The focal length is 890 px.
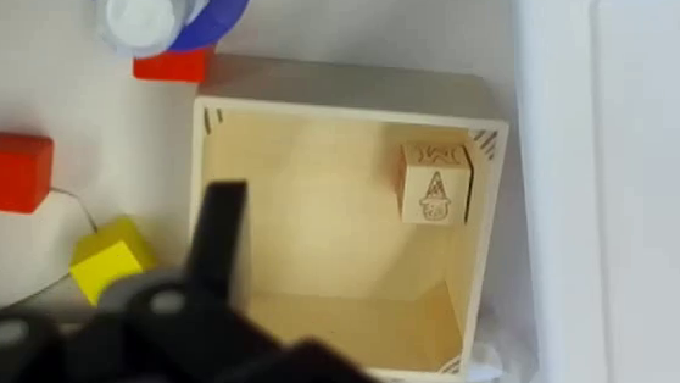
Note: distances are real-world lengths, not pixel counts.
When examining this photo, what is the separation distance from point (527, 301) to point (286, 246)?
5.15 inches

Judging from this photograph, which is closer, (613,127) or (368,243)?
(613,127)

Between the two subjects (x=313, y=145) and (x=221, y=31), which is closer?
(x=221, y=31)

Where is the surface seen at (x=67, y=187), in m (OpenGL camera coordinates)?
(-0.134, 0.002, -0.438)

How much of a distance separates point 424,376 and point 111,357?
340mm

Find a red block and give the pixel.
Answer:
(172, 66)

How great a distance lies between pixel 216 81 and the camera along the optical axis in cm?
38.6

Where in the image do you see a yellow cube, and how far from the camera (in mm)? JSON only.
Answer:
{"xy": [110, 257], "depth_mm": 426}

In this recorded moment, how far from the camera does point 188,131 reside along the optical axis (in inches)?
16.90

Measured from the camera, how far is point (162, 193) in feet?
1.453

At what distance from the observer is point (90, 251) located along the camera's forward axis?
0.427 m

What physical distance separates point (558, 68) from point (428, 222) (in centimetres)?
13.8

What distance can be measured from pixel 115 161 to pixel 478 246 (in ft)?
0.586

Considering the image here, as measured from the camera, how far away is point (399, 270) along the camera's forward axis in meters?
0.466

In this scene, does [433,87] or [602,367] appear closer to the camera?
[602,367]

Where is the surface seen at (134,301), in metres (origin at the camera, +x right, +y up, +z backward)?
(-0.027, -0.014, -0.116)

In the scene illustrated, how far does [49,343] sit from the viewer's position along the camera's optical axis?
0.354ft

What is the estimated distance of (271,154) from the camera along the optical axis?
0.436 m

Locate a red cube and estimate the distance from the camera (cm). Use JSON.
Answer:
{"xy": [12, 172], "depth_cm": 40.3}

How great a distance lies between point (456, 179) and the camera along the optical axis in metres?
0.415
